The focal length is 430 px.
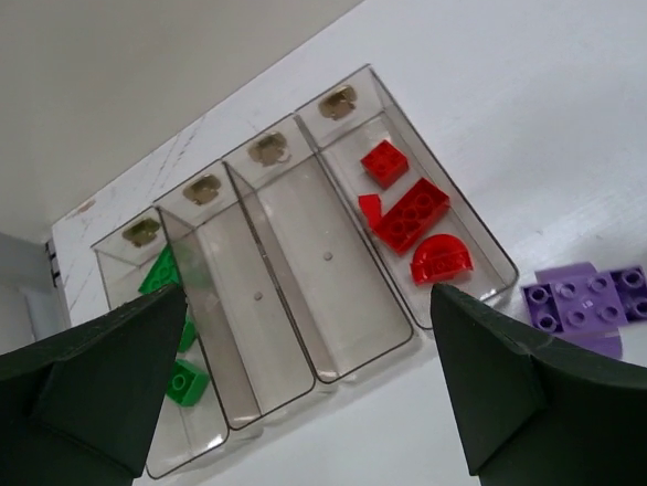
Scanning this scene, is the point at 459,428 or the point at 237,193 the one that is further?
the point at 237,193

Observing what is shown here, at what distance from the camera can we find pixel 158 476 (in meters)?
0.325

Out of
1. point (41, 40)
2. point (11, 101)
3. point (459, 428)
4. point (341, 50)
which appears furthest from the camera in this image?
point (341, 50)

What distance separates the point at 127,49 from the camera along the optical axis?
0.414 m

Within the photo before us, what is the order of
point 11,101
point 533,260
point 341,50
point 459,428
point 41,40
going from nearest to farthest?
point 459,428
point 533,260
point 41,40
point 11,101
point 341,50

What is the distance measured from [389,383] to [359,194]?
0.173 meters

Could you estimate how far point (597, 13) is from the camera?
0.394 metres

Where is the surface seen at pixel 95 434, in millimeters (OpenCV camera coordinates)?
(-50, 42, 94)

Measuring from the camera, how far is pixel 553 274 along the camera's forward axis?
10.65 inches

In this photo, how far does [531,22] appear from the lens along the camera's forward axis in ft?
1.357

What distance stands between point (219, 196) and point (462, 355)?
36.0 centimetres

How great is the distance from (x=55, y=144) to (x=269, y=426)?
0.370 meters

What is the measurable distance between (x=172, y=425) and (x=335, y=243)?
222 mm

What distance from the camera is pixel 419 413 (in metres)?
0.334

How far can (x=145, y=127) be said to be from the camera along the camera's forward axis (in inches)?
19.51

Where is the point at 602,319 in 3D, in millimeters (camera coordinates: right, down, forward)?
(150, 41, 231)

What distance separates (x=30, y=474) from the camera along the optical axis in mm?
74

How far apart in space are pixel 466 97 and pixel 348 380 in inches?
11.10

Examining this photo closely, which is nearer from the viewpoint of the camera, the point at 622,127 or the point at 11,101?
the point at 622,127

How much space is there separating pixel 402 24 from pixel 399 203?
221 mm

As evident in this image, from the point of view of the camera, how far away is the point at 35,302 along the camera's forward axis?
61.1 cm

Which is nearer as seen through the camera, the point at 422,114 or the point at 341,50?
the point at 422,114

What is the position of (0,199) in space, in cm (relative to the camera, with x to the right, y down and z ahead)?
(-36.6, -4.9, 48.2)
